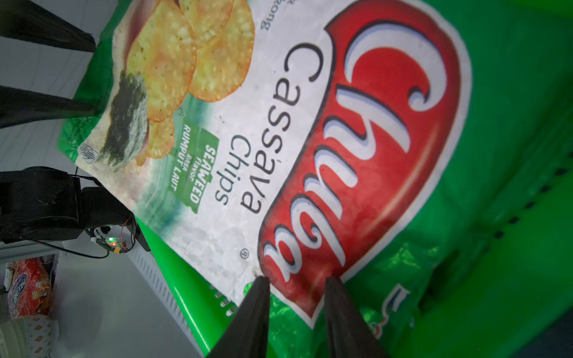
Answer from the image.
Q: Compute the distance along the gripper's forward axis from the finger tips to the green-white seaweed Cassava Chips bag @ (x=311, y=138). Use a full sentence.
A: Depth-wise, along the approach, the green-white seaweed Cassava Chips bag @ (x=311, y=138) lies in front of the fingers by 3.1 centimeters.
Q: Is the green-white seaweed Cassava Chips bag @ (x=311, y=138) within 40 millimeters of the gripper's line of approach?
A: No.
